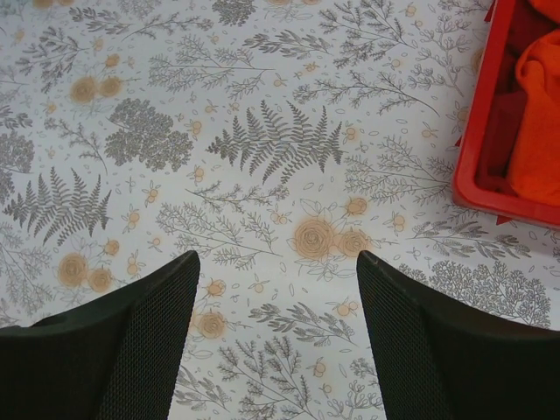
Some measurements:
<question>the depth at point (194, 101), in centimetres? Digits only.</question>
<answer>41.8</answer>
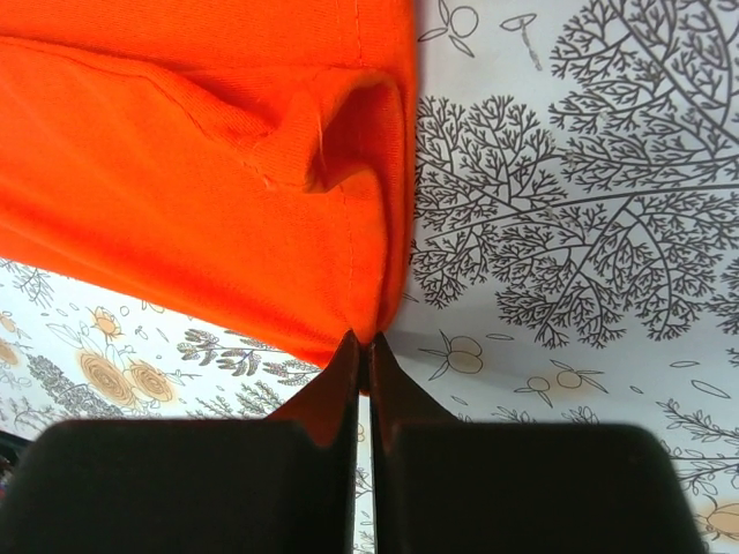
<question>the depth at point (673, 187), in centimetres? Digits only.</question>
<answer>9.3</answer>
